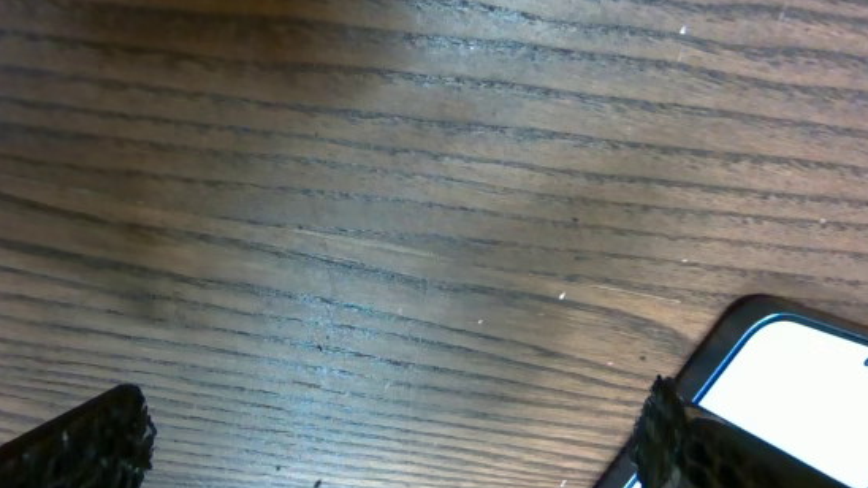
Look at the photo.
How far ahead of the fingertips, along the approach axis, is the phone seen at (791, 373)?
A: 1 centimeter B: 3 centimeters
B: 3 centimeters
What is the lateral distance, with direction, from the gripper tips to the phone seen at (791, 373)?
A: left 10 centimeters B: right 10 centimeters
B: right 10 centimeters
